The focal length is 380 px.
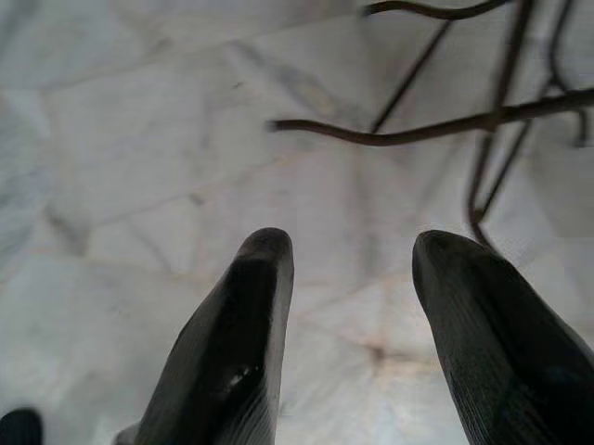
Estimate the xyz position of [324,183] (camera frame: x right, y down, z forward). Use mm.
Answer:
(63, -77, 817)

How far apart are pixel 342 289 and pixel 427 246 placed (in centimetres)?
67.7

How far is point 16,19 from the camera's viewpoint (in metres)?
0.798

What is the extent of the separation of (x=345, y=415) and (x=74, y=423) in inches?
18.41

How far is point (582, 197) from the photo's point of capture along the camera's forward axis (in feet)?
2.934

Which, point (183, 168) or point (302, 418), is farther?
point (183, 168)

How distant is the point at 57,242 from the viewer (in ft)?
2.330

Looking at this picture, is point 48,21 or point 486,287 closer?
point 486,287

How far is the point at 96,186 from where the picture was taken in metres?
0.763

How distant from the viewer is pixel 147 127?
795 millimetres

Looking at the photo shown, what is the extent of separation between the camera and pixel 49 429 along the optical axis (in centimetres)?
62.4

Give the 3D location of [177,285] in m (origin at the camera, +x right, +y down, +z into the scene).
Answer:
(-0.219, 0.124, 0.702)

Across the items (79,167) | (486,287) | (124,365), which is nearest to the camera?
(486,287)

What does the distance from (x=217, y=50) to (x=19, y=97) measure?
42.4 cm

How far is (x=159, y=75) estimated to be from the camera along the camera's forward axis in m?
0.813

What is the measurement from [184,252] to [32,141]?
15.69 inches

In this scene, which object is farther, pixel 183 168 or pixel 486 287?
pixel 183 168

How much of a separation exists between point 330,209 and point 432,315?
719 millimetres

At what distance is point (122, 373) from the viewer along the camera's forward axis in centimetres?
65.3

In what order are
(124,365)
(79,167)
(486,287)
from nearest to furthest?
(486,287)
(124,365)
(79,167)

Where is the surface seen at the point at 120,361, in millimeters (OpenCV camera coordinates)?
(-306, 250, 656)

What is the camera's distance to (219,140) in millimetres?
806

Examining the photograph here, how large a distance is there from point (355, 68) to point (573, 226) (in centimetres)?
63.3
